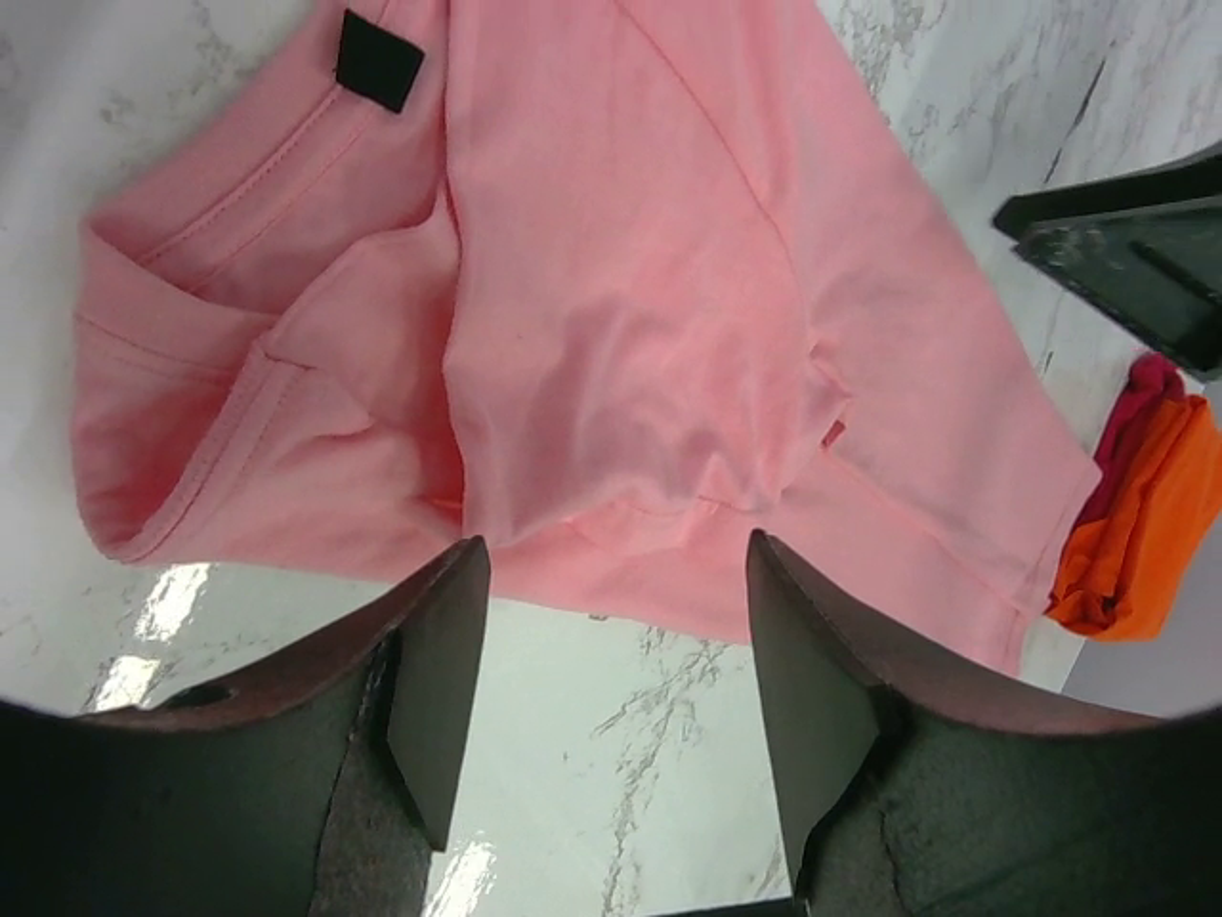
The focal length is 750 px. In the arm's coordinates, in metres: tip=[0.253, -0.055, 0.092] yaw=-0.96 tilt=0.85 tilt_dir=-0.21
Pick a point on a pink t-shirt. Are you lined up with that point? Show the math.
Pink t-shirt: at (608, 310)
Going straight down, the gripper lands at: (468, 476)
Error right in the picture ~ 0.067 m
Error up in the picture ~ 0.034 m
Picture right, in the arm's axes = (cos(yaw), sin(yaw)) = (cos(-0.96), sin(-0.96)) = (0.574, -0.819)
Picture up, in the arm's axes = (-sin(yaw), cos(yaw)) = (0.819, 0.574)
Move = error right * picture right + error up * picture up = 0.067 * (0.574, -0.819) + 0.034 * (0.819, 0.574) = (0.066, -0.035) m
New position = tip + move = (0.253, -0.055) + (0.066, -0.035) = (0.319, -0.090) m
Distance to move = sqrt(0.066**2 + (-0.035)**2) = 0.075 m
Lined up (within 0.02 m)? 0.075 >= 0.02, so no
